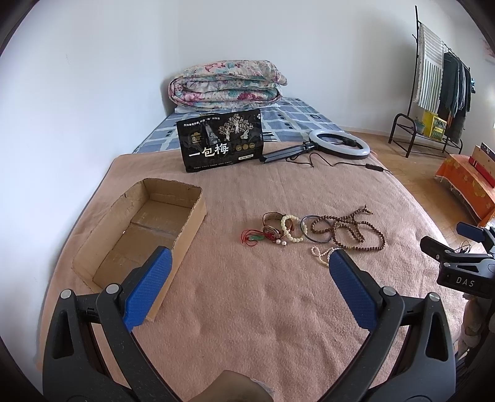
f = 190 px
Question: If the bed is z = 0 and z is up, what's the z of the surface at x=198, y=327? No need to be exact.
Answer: 0 cm

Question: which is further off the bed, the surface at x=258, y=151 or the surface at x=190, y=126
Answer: the surface at x=190, y=126

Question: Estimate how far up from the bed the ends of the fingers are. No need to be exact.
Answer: 17 cm

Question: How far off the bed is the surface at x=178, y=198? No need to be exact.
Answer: 3 cm

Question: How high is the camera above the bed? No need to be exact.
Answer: 28 cm

